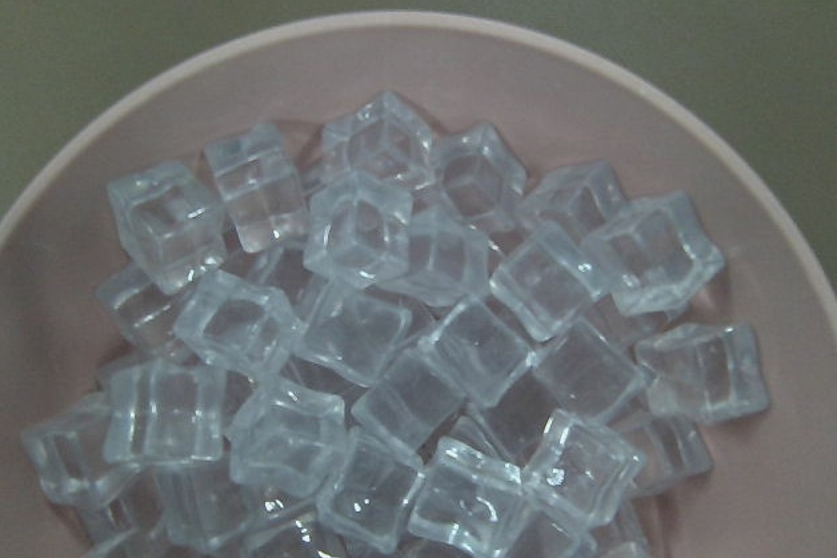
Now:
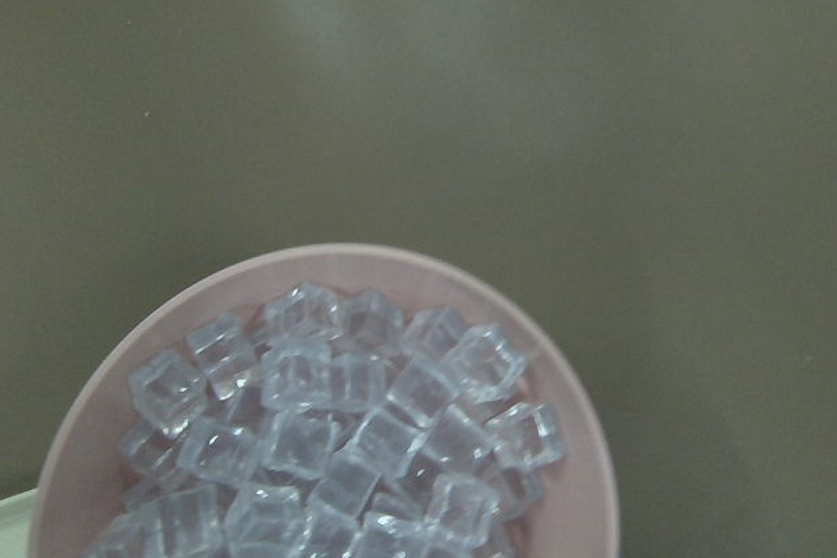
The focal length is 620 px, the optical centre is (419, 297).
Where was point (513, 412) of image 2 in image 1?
[679, 335]
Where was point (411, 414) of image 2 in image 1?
[521, 318]
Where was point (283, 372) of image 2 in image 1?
[339, 221]
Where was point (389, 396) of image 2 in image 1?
[493, 283]
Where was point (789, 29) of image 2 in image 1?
out of view
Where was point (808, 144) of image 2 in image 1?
out of view
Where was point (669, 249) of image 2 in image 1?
out of view
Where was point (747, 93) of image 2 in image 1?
out of view
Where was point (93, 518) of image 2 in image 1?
[50, 391]
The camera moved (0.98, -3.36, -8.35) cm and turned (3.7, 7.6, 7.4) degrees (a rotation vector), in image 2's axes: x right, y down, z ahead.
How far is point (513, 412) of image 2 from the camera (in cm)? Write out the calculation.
Match in image 1: (679, 335)
Lens distortion: small
Corrected for the turn = (679, 335) rotated by (-3.7, -7.6, -7.4) degrees = (593, 345)
Parallax in x = 593 − 513 = 80 px
Pixels from centre = 593 − 419 = 174 px
Depth = (focal length × move right − pixels from centre × move ahead) ÷ parallax = (620 × 0.98 − 174 × (-8.35)) ÷ 80 = (607.6 − (-1452.9)) ÷ 80 = 2060.5 ÷ 80 = 25.8 cm
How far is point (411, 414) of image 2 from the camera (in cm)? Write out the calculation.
Match in image 1: (521, 318)
Lens distortion: small
Corrected for the turn = (521, 318) rotated by (-3.7, -7.6, -7.4) degrees = (443, 350)
Parallax in y = 350 − 414 = -64 px
Pixels from centre = 350 − 297 = 53 px
Depth = (focal length × move down − pixels from centre × move ahead) ÷ parallax = (620 × (-3.36) − 53 × (-8.35)) ÷ (-64) = (-2083.2 − (-442.55)) ÷ (-64) = -1640.65 ÷ (-64) = 25.6 cm
